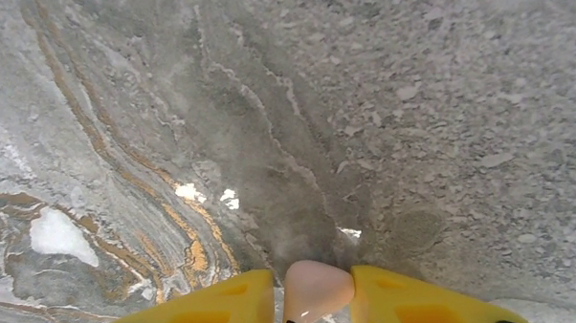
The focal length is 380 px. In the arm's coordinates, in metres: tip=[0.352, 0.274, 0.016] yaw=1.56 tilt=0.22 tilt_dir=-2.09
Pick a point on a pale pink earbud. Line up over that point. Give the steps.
Pale pink earbud: pixel (318, 288)
Going straight down, the gripper lands at: (311, 284)
Error right in the picture ≈ 0.002 m
Error up in the picture ≈ 0.004 m
Picture right, in the arm's axes = (cos(yaw), sin(yaw)) = (cos(1.56), sin(1.56)) = (0.011, 1.000)
Picture up, in the arm's axes = (-sin(yaw), cos(yaw)) = (-1.000, 0.011)
Move = error right * picture right + error up * picture up = 0.002 * (0.011, 1.000) + 0.004 * (-1.000, 0.011) = (-0.004, 0.002) m
New position = tip + move = (0.352, 0.274) + (-0.004, 0.002) = (0.348, 0.276) m
Length of the move = sqrt((-0.004)^2 + 0.002^2) = 0.004 m
Already lined up (within 0.02 m)? 0.004 < 0.02, so yes
